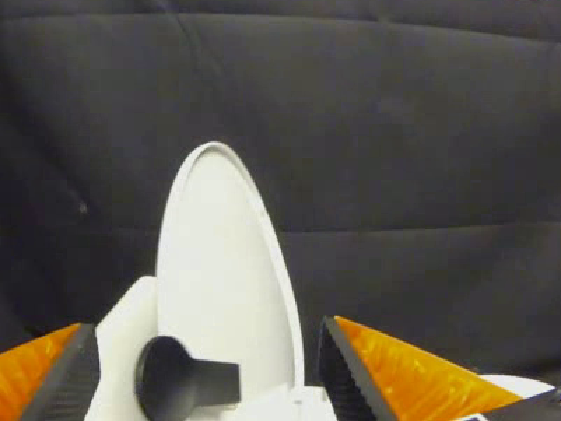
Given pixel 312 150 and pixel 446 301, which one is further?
pixel 446 301

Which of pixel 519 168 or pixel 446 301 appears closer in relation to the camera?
pixel 519 168

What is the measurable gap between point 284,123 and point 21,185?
0.470 metres

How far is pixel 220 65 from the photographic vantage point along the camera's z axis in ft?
2.115

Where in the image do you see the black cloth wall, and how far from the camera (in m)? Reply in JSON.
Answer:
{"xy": [4, 83], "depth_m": 0.628}

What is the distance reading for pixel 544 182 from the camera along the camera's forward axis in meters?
0.737

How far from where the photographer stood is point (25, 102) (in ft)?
2.107

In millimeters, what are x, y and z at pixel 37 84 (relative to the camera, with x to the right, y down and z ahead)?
(-386, -222, 629)

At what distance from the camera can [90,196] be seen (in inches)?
28.15

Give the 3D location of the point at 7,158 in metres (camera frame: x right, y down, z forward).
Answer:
(-0.469, -0.090, 0.688)

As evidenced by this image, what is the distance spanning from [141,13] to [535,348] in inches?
43.51

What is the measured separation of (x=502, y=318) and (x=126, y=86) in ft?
2.838

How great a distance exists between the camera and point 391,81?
2.182ft

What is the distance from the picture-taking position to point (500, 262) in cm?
79.1

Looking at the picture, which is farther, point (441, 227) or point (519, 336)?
point (519, 336)

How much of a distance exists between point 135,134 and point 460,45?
0.545 metres

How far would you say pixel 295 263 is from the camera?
0.768 meters

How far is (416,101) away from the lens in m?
0.677
